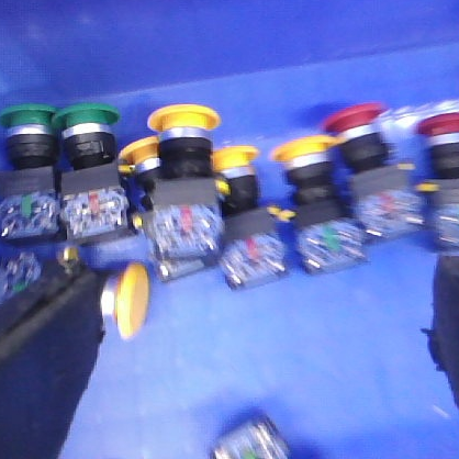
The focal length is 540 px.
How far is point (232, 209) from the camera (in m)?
0.297
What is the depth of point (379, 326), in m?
0.303
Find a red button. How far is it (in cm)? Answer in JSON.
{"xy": [357, 115], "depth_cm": 30.4}
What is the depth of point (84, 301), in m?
0.109
